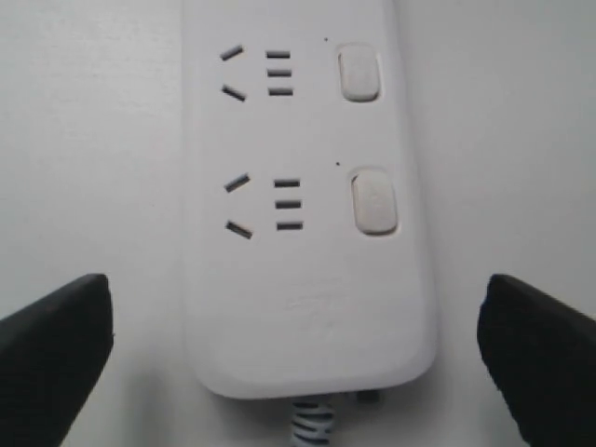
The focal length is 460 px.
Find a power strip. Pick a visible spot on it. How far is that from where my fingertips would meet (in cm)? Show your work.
Where the fingertips would meet: pixel (302, 325), depth ≈ 12.0 cm
Power strip: pixel (309, 300), depth ≈ 12.4 cm
Ahead = object depth − fingertip depth = 12.4 − 12.0 = 0.4 cm
Right of the fingertips ≈ 0.2 cm
Down from the fingertips ≈ -0.5 cm
Distance = √(ahead² + right² + down²) = √(0.4² + 0.2² + (-0.5)²) = 0.7 cm
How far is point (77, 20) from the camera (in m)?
0.17
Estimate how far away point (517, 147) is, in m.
0.18
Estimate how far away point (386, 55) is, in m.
0.15
